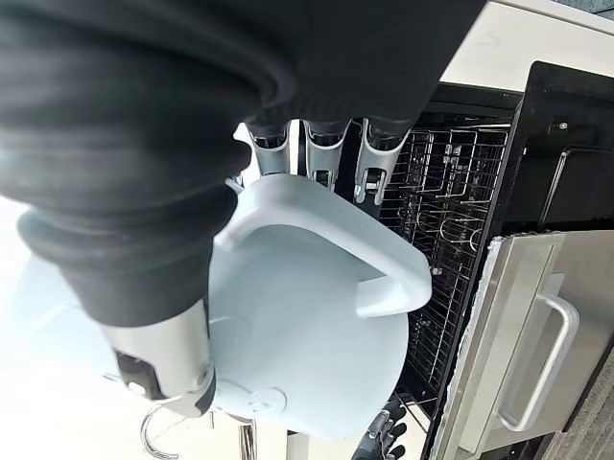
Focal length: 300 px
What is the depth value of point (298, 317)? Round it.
0.11 metres.
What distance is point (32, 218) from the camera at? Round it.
0.05 metres.
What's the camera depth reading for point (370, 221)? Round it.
0.10 metres.
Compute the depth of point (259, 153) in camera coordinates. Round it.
0.15 metres.
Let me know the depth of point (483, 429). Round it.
0.35 metres.
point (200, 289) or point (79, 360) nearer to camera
Point (200, 289).
